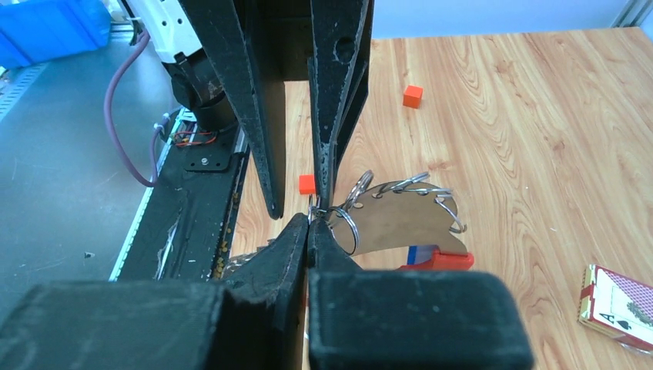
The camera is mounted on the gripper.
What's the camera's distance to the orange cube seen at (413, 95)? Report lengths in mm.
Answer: The camera is separated from the orange cube seen at (413, 95) by 534 mm.
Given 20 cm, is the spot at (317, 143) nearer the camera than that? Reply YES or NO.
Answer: YES.
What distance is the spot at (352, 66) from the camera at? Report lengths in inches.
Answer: From the lens, the spot at (352, 66) is about 4.9 in away.
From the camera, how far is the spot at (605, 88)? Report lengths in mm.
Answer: Along the camera's viewing axis, the spot at (605, 88) is 544 mm out.
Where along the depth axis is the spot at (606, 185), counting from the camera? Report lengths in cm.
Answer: The spot at (606, 185) lies at roughly 44.3 cm from the camera.
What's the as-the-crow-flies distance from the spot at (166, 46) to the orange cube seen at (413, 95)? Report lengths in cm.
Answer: The Euclidean distance from the spot at (166, 46) to the orange cube seen at (413, 95) measures 36.3 cm.
